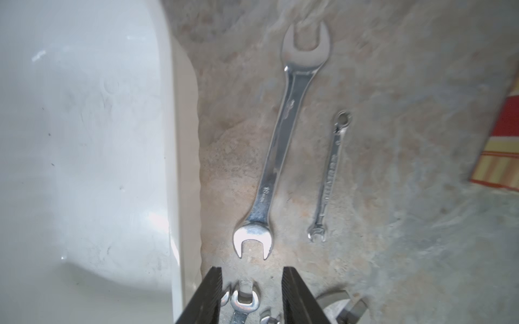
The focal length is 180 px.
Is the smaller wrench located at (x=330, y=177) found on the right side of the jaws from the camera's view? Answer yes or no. Yes.
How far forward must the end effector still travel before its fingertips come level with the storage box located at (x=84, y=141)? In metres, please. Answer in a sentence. The axial distance from the jaws to the storage box located at (x=84, y=141) is 0.090 metres.
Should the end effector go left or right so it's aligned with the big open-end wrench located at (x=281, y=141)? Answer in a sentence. From the hand's current position, the big open-end wrench located at (x=281, y=141) is to the right.
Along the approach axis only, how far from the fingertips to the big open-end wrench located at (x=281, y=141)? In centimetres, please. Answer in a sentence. Ignoring sideways offset, the big open-end wrench located at (x=281, y=141) is ahead of the fingertips along the gripper's axis by 7.9 centimetres.
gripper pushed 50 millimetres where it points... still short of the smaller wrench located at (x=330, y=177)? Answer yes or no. Yes.
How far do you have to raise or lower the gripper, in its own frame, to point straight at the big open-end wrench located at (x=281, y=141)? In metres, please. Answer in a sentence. For the arm to point straight at the big open-end wrench located at (x=281, y=141), its up/down shift in the gripper's own frame is 0.039 metres up.
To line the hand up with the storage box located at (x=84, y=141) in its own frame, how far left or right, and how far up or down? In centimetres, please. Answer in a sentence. To line the gripper up with the storage box located at (x=84, y=141) in its own frame, it should move 15.2 centimetres to the left and 3.6 centimetres up.
